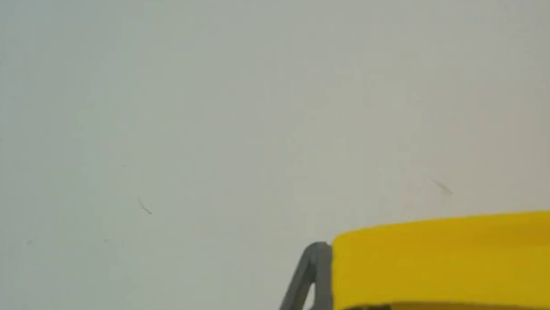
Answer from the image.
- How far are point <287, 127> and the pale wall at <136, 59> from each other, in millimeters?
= 99
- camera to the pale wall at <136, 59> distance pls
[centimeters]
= 29.1
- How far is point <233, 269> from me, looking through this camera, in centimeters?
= 32.1
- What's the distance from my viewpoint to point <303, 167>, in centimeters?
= 28.8
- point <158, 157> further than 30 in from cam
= No
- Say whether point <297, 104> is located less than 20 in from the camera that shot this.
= Yes
